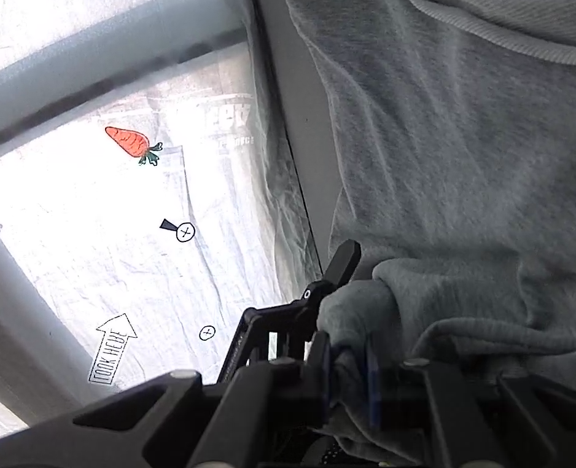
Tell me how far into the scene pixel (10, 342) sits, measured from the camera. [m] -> 0.530
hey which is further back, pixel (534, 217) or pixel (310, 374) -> pixel (534, 217)
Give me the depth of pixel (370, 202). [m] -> 0.271
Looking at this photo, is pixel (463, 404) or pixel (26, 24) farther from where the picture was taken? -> pixel (26, 24)
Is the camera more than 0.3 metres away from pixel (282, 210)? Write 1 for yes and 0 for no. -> 1
